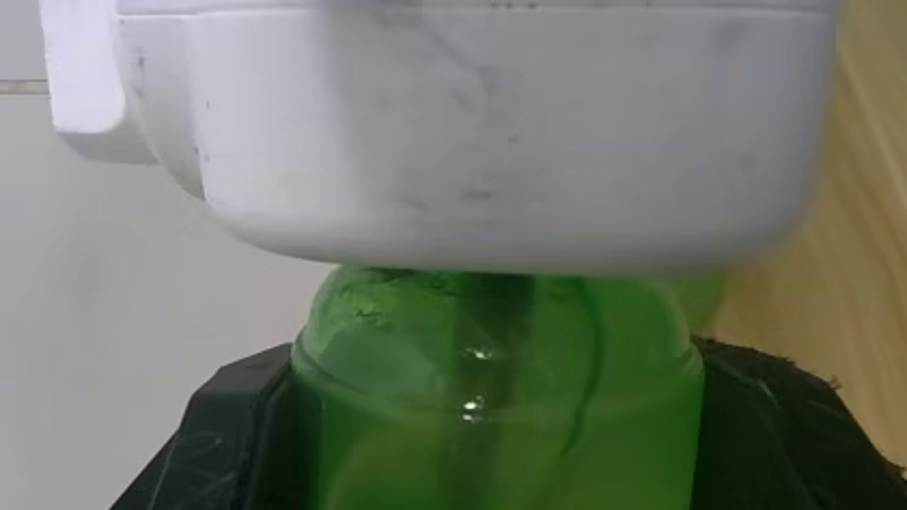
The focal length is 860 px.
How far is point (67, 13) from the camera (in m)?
0.072
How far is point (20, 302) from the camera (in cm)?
23.7
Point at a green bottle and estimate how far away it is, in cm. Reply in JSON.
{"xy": [505, 422], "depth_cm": 7.5}
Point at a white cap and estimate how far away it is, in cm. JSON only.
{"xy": [429, 26], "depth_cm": 5.5}
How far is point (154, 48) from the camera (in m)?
0.066
